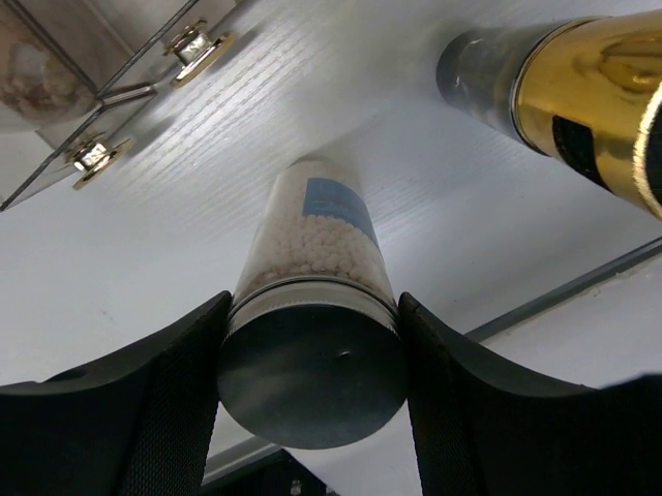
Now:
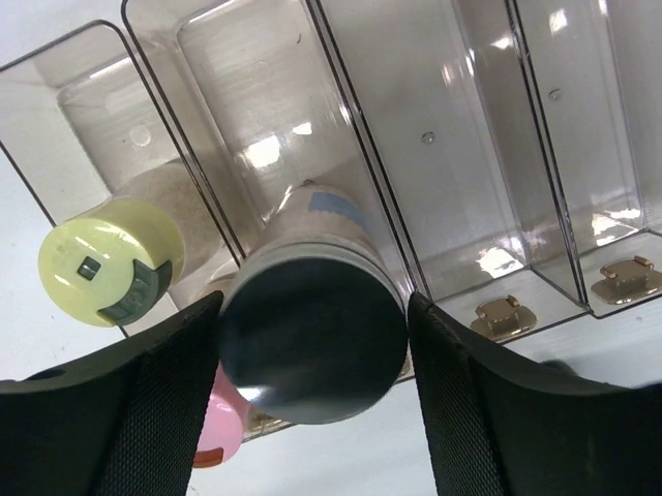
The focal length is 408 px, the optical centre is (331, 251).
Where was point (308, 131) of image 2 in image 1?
out of view
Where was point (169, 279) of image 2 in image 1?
out of view
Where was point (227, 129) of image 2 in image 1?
out of view
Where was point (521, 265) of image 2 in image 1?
out of view
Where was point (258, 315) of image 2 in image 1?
moved
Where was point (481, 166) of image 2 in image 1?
out of view
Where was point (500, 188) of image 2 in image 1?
out of view
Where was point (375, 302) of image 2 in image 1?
moved
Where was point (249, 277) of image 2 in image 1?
moved
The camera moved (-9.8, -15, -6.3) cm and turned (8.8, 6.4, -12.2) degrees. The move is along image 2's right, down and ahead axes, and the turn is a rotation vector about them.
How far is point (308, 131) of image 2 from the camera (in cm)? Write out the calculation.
Same point in image 1: out of view, so can't triangulate
Depth by eye ~ 24.7 cm
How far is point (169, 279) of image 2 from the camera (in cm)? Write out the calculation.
Same point in image 1: out of view, so can't triangulate
Depth by eye ~ 17.3 cm
